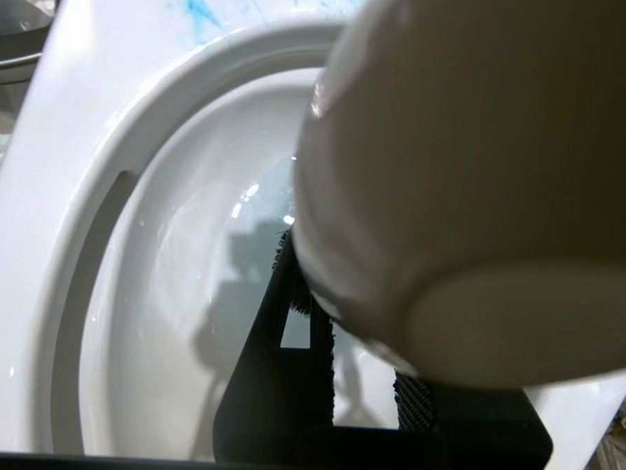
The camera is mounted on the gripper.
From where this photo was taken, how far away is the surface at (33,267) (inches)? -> around 9.1 inches
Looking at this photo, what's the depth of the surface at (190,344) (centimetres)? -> around 37.1 centimetres
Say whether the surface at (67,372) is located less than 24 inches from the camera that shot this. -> yes
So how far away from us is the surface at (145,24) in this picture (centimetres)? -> around 23.6 centimetres
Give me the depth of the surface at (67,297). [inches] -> around 10.1 inches
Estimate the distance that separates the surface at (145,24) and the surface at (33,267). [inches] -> around 5.5 inches
